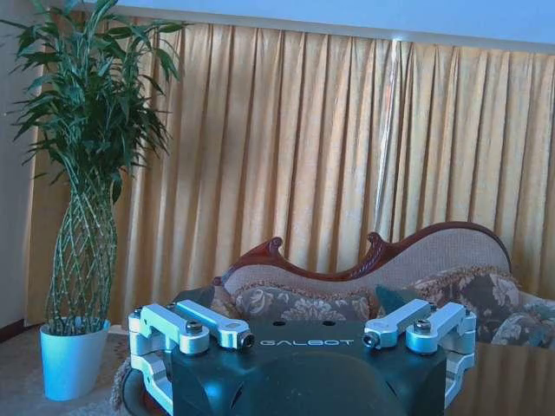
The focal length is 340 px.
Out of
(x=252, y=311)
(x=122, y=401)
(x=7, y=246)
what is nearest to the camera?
(x=122, y=401)

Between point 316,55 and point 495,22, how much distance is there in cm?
112.4

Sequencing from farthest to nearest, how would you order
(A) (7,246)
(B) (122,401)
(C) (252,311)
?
(A) (7,246)
(C) (252,311)
(B) (122,401)

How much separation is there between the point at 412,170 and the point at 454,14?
100.3 cm

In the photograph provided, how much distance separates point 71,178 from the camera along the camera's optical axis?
5.797ft

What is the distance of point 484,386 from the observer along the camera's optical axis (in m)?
0.576

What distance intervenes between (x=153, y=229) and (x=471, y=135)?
244.5cm

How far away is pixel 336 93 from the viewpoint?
8.143 ft

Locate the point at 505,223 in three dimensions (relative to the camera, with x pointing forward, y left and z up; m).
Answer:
(2.508, -1.675, -0.078)

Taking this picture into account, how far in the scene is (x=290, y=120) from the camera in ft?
8.144

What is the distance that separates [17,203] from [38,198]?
0.431 ft

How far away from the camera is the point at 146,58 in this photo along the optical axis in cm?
245.2

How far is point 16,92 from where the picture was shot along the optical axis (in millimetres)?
2245

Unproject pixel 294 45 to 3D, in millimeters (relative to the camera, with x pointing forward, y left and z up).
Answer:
(2478, -114, 1219)

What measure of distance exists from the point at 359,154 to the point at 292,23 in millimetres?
1036

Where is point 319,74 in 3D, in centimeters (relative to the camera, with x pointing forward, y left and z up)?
(247.8, -29.7, 100.9)

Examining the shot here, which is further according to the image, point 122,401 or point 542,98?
point 542,98

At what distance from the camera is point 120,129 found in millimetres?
1741

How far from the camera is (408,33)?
93.31 inches

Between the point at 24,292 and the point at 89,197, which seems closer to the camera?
the point at 89,197

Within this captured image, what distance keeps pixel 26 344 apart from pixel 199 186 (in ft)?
5.132

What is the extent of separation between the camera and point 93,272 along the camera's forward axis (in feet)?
6.149
